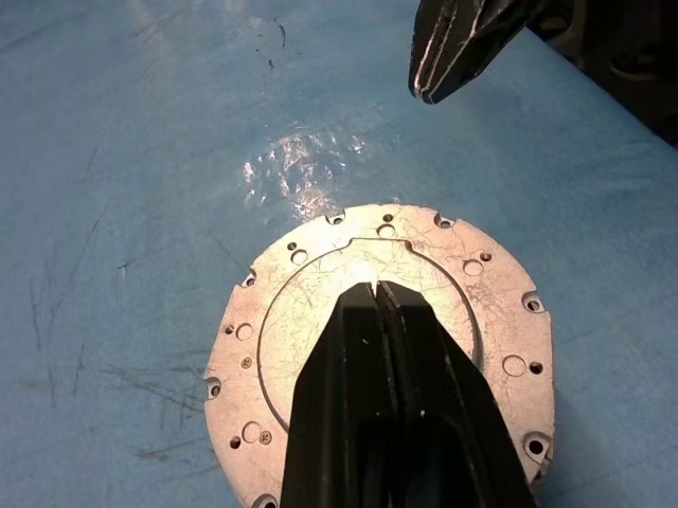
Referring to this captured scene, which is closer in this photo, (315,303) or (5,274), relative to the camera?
(315,303)

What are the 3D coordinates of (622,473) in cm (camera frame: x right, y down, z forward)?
(7.9, 6.0, 11.5)

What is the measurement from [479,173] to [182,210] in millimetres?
144

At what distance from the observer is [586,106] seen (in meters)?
0.19

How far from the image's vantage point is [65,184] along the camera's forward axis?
0.808 feet

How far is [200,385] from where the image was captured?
15.8 centimetres

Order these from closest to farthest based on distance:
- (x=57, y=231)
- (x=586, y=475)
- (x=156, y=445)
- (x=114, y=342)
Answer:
(x=586, y=475)
(x=156, y=445)
(x=114, y=342)
(x=57, y=231)

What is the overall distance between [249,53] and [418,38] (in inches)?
7.52

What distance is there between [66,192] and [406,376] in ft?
0.82

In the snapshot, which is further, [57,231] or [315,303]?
[57,231]

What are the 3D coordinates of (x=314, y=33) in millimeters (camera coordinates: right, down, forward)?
(-17, -148, 274)

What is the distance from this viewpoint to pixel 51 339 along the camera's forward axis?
187 mm

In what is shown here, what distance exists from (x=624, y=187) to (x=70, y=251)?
0.26 metres

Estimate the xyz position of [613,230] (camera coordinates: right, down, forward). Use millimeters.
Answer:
(102, -10, 153)

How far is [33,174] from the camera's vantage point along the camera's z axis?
0.851 ft

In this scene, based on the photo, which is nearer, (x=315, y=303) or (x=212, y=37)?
(x=315, y=303)

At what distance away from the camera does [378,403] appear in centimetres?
6.1

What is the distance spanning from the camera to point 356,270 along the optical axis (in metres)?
0.13

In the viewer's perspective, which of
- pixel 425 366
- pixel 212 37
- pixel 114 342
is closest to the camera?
pixel 425 366

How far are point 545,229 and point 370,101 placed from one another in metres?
0.12

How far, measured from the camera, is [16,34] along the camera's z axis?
387 millimetres

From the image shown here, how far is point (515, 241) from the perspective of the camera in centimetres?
16.0

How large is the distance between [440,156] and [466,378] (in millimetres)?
142
